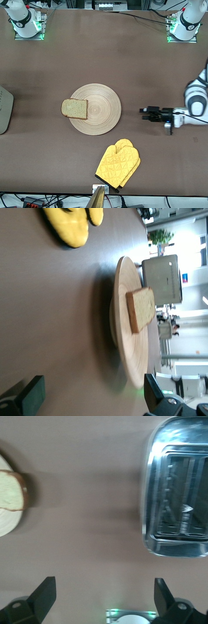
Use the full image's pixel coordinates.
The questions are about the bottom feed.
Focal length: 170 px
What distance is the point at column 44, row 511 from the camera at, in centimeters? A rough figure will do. 54 centimeters
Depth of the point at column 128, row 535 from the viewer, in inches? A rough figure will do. 21 inches
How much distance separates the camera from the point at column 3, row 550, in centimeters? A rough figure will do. 63 centimeters
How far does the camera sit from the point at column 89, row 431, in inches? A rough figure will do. 17 inches
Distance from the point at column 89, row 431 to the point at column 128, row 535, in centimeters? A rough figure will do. 31 centimeters
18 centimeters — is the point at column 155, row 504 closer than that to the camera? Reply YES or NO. NO
